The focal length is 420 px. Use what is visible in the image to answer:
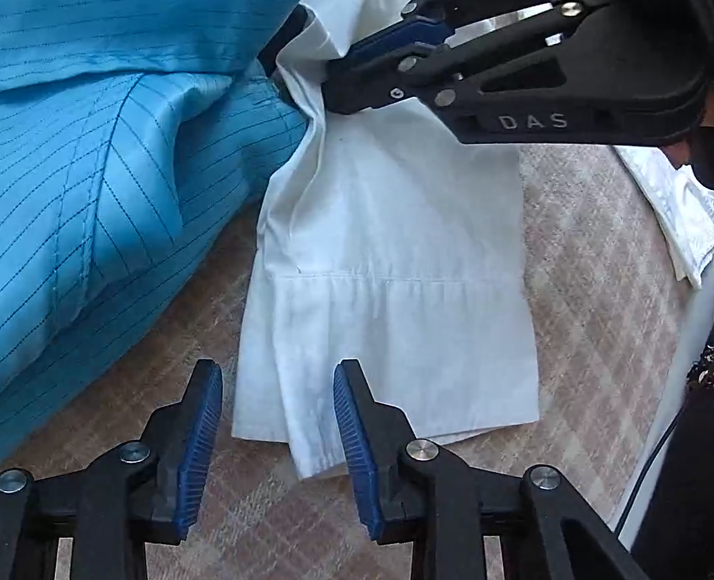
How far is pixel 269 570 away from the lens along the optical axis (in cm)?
17.5

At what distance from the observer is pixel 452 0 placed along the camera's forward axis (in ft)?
0.468

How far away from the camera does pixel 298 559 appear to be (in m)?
0.181

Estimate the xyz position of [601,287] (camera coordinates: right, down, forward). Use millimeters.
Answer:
(193, 2, 287)

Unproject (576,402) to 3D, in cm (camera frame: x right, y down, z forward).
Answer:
(15.8, 8.0, 26.0)

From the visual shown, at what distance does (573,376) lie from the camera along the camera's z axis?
26.2 cm

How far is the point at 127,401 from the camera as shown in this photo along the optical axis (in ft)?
0.539

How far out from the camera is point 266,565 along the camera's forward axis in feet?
0.575

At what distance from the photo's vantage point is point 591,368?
10.66 inches

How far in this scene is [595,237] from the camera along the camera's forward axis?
294mm

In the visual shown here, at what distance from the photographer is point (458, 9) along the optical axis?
0.146 metres

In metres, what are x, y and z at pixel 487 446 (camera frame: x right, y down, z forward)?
(0.080, 0.091, 0.226)

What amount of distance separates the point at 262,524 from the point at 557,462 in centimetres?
19.6
